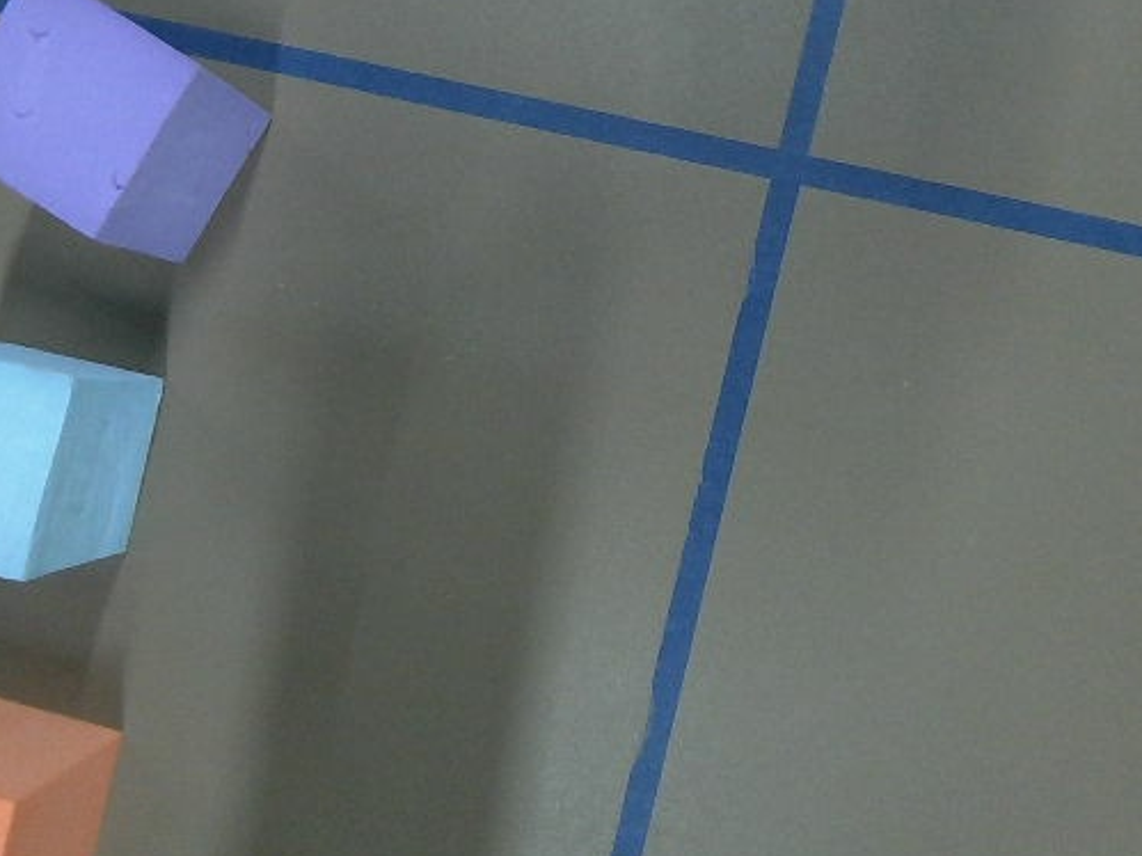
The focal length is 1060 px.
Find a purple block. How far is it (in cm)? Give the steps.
Pixel: (99, 122)
Endpoints: (46, 210), (154, 37)
Apparent span = √((154 - 46)² + (210 - 37)²) = 204 px
True span ≈ 6.0 cm
Distance = focal length × true span / apparent span = 1060 × 6.0 / 204 = 31.2 cm
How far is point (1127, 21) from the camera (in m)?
0.349
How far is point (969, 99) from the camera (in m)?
0.351
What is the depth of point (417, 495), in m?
0.360
